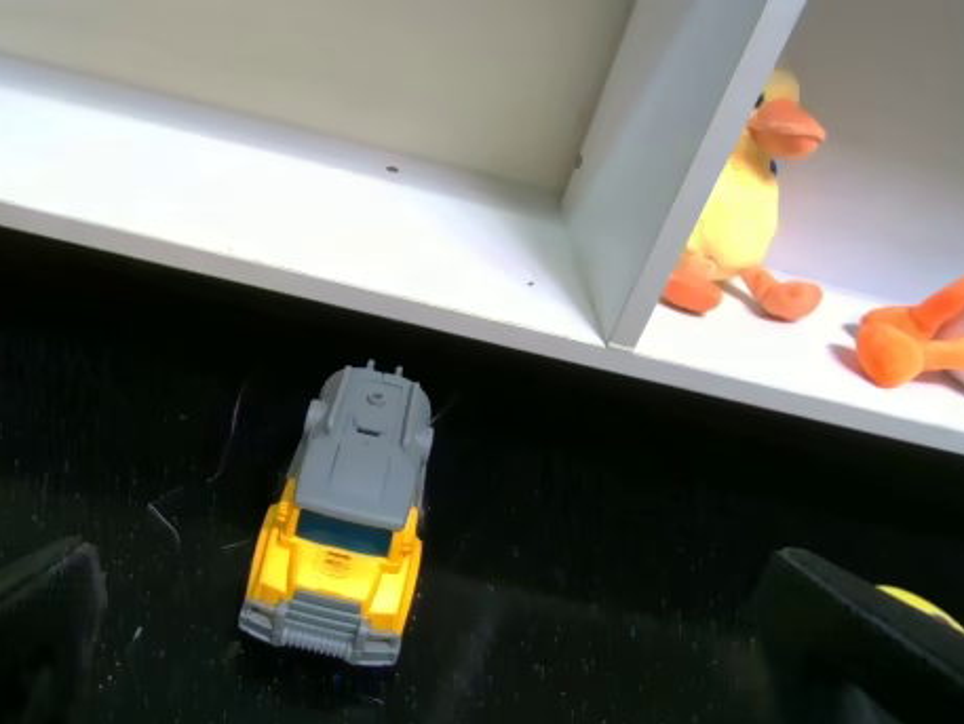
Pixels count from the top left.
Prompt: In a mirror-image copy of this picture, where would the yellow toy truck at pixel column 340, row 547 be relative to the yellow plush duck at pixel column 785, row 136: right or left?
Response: right

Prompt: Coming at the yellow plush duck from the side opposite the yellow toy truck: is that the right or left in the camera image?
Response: right

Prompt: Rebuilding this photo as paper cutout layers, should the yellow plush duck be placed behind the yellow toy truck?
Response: yes

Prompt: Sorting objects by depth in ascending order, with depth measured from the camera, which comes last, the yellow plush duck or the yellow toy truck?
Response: the yellow plush duck

